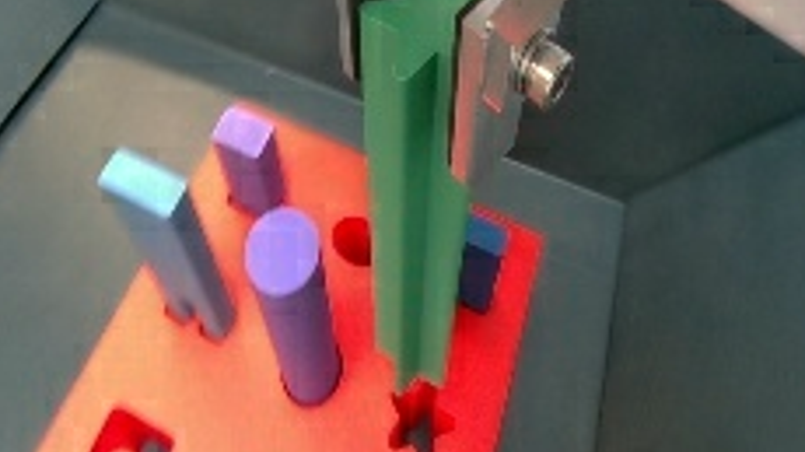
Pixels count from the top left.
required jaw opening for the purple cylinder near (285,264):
2.8 cm
